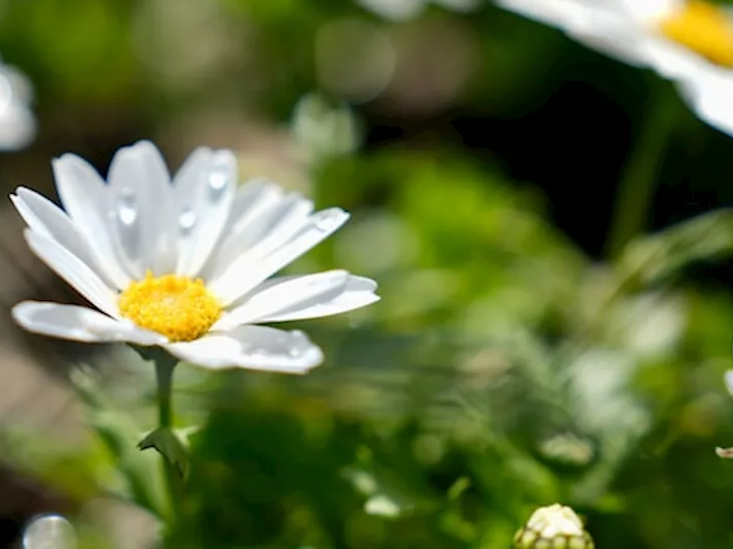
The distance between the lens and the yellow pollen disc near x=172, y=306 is 198 mm.
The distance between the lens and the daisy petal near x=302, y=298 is 196 mm.
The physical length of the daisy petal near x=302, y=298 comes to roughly 16 mm.
